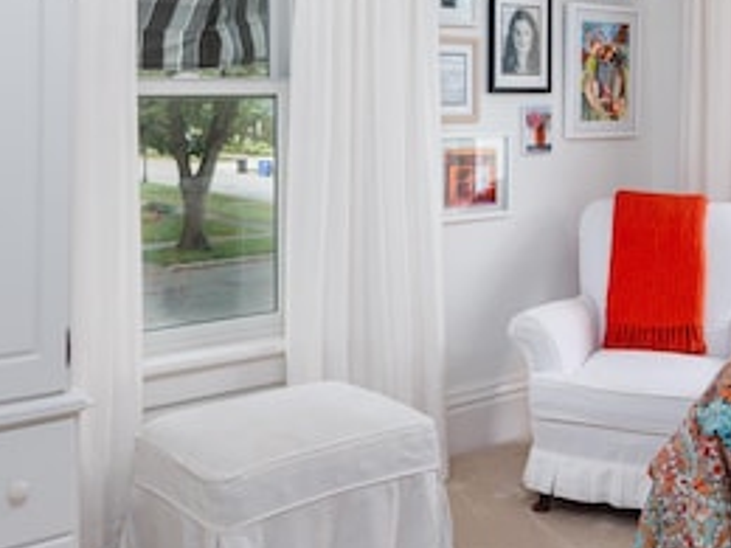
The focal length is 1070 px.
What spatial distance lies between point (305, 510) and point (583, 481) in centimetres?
105

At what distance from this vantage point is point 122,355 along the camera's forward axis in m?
3.06

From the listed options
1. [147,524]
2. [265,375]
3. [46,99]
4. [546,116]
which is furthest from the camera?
[546,116]

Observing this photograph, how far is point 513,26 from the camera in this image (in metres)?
3.97

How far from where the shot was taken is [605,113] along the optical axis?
431 centimetres

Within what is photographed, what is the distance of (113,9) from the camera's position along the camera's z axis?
291cm

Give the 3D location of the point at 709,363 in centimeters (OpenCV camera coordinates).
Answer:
(111, 28, 351)

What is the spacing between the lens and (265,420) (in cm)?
286

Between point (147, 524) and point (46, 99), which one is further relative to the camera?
point (147, 524)

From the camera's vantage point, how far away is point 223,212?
347 centimetres

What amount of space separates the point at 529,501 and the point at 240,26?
179 cm

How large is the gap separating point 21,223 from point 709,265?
2.41 meters

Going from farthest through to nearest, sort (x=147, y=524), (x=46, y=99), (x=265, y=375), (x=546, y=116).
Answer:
(x=546, y=116)
(x=265, y=375)
(x=147, y=524)
(x=46, y=99)

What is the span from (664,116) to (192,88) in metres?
2.13

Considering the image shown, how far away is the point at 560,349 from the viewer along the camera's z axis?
345 centimetres

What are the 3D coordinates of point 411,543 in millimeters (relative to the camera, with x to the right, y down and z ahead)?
(123, 715, 2943)

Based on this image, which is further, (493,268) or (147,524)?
(493,268)

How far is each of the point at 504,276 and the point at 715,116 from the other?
3.32 ft

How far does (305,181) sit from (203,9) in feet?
2.06

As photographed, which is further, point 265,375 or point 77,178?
point 265,375

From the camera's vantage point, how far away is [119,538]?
3.08m

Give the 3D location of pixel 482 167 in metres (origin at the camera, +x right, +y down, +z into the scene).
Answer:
(0.43, -0.40, 3.95)

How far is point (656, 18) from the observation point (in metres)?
4.38
